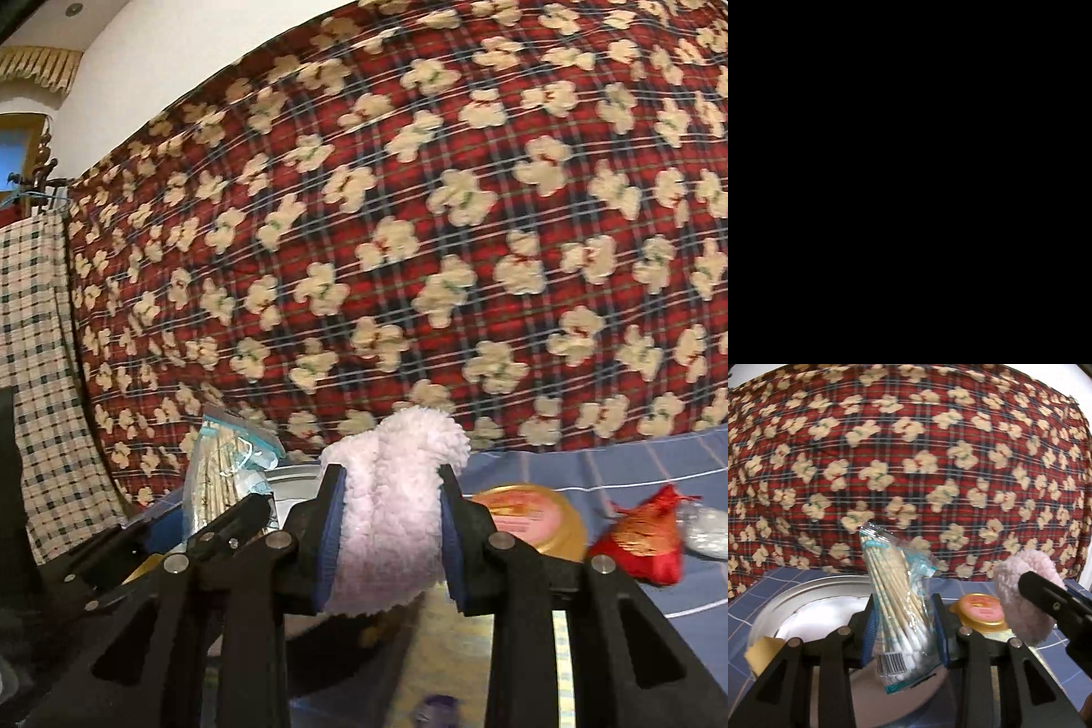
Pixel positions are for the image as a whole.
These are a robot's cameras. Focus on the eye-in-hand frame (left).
Q: distance between pixel (335, 516) and the red pouch seen at (643, 538)?
about 0.248 m
What is the direct line distance between pixel (431, 228) and the red plaid blanket seen at (467, 223)?
about 0.043 m
Say whether the red pouch seen at (643, 538) is located less than 0.12 m from the camera that shot this.
no
the red plaid blanket seen at (467, 223) or pixel (413, 429) nearer to camera
pixel (413, 429)
